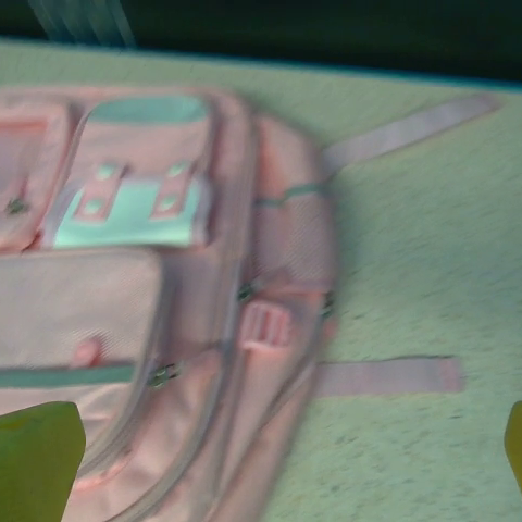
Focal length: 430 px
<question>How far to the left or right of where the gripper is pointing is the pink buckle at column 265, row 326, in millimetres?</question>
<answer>left by 17mm</answer>
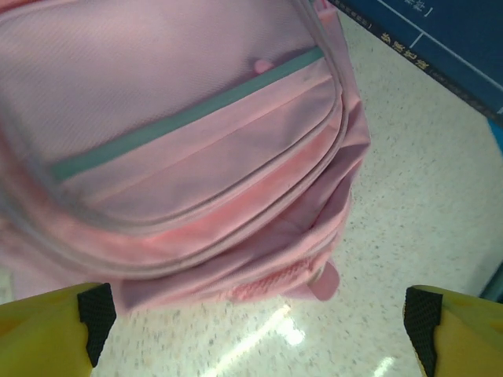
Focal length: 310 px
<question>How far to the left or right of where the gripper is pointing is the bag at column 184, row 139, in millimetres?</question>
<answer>left by 44mm</answer>
